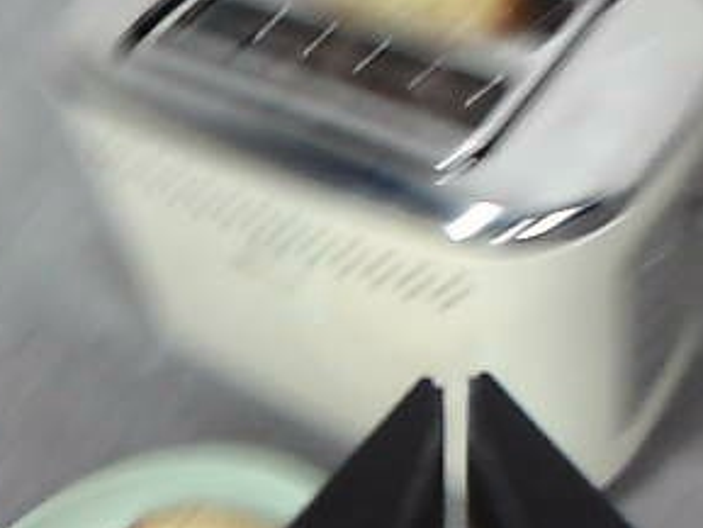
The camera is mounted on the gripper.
Measured from the camera, point (383, 456) is 10 cm away.
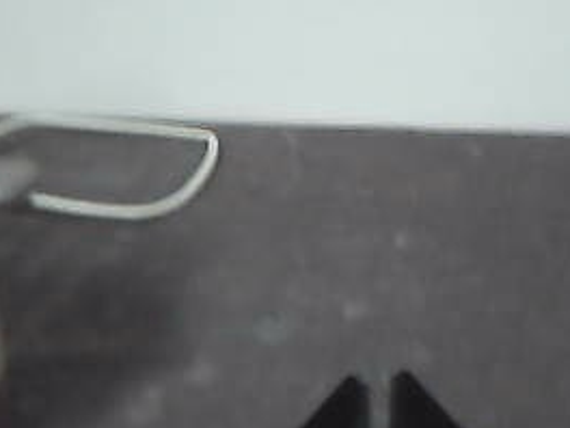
Measured from the camera, point (35, 344) is 50 cm away.
